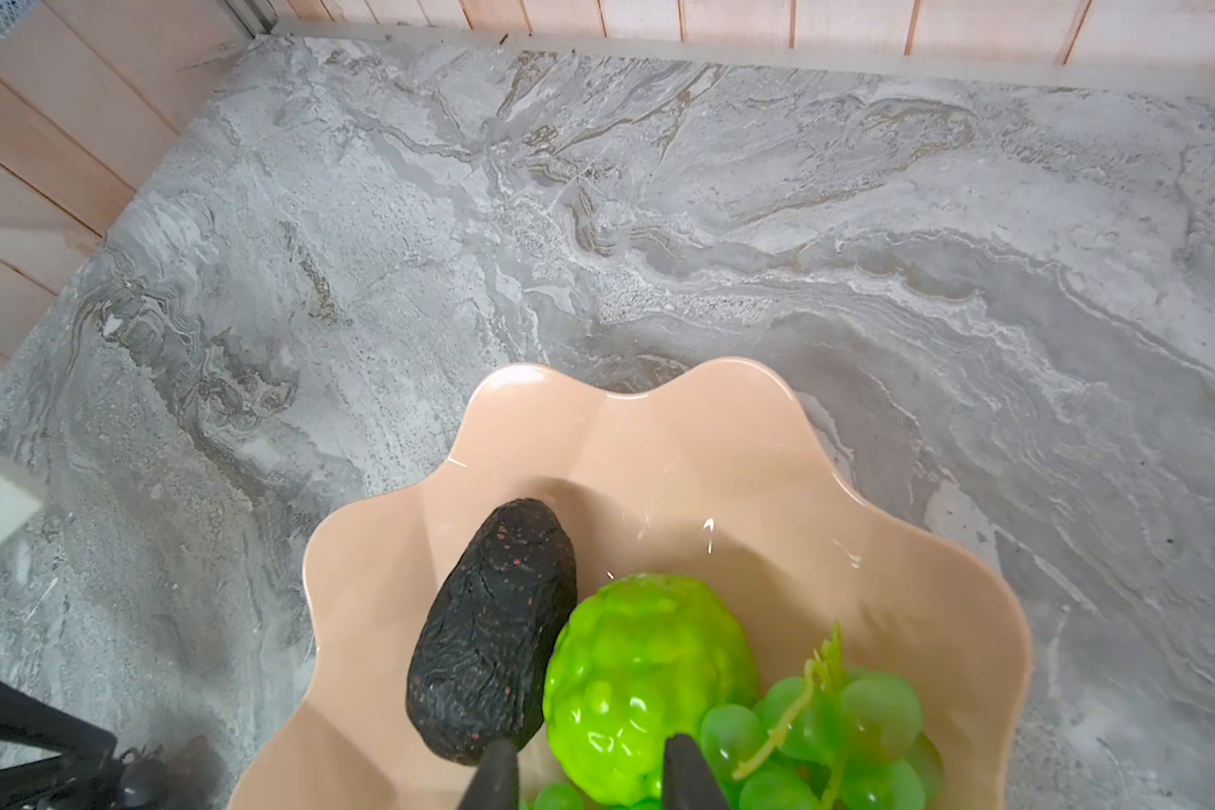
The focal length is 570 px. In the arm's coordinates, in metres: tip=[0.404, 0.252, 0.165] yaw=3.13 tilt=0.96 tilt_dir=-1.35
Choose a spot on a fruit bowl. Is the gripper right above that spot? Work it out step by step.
Fruit bowl: at (688, 478)
Where the gripper would land: (698, 752)
Gap right in the image ≈ 0.010 m
Gap up in the image ≈ 0.088 m
Image right, in the arm's axes = (cos(yaw), sin(yaw)) = (cos(3.13), sin(3.13)) = (-1.000, 0.012)
Image up, in the arm's axes = (-sin(yaw), cos(yaw)) = (-0.012, -1.000)
Move = gap right × image right + gap up × image up = 0.010 × (-1.000, 0.012) + 0.088 × (-0.012, -1.000) = (-0.011, -0.088) m
Target = tip + move = (0.404, 0.252) + (-0.011, -0.088) = (0.393, 0.164) m
Length of the move = √((-0.011)² + (-0.088)²) = 0.089 m
Lined up (within 0.02 m)? 0.089 ≥ 0.02, so no
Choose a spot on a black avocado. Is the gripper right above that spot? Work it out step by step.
Black avocado: at (506, 599)
Where the gripper would land: (698, 752)
Gap right in the image ≈ -0.055 m
Gap up in the image ≈ 0.046 m
Image right, in the arm's axes = (cos(yaw), sin(yaw)) = (cos(3.13), sin(3.13)) = (-1.000, 0.012)
Image up, in the arm's axes = (-sin(yaw), cos(yaw)) = (-0.012, -1.000)
Move = gap right × image right + gap up × image up = -0.055 × (-1.000, 0.012) + 0.046 × (-0.012, -1.000) = (0.054, -0.047) m
Target = tip + move = (0.404, 0.252) + (0.054, -0.047) = (0.458, 0.205) m
Length of the move = √(0.054² + (-0.047)²) = 0.072 m
Lined up (within 0.02 m)? 0.072 ≥ 0.02, so no
